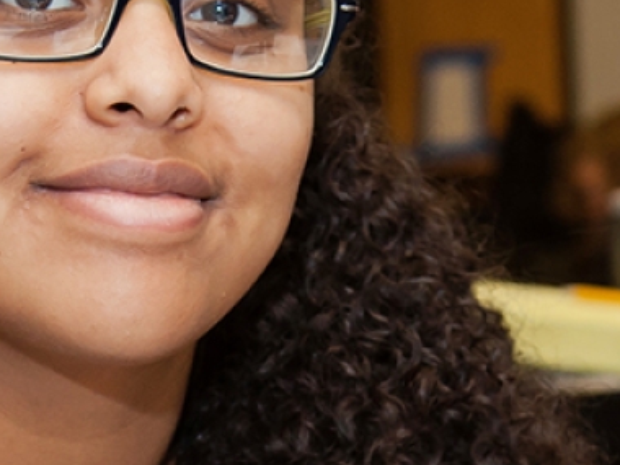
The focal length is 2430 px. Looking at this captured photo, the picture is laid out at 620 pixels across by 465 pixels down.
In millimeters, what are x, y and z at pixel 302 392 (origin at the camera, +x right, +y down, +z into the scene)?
(-4, 76, 1161)

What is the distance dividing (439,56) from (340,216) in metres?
5.92

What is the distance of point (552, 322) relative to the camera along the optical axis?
1.52 meters

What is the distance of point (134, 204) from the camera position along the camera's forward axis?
0.96 meters

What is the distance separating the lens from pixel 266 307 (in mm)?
1171

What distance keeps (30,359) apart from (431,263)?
0.25 meters

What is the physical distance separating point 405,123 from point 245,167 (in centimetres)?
627

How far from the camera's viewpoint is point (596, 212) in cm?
527

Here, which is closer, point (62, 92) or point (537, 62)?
point (62, 92)

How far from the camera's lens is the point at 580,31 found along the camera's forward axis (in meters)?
6.62

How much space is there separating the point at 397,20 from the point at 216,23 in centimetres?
623

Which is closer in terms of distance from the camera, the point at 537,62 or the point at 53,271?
the point at 53,271

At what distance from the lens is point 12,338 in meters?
1.00

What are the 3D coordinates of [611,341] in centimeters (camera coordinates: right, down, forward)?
(18, 7, 146)

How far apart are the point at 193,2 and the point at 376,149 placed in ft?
0.78

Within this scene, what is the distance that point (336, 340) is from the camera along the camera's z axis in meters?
1.17

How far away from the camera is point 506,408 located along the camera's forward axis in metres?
1.19

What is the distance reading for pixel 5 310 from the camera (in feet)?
3.20

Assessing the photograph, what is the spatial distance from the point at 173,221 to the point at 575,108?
5.70 m

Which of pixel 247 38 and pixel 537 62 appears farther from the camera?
pixel 537 62

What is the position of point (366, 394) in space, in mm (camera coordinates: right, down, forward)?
(27, 77, 1163)
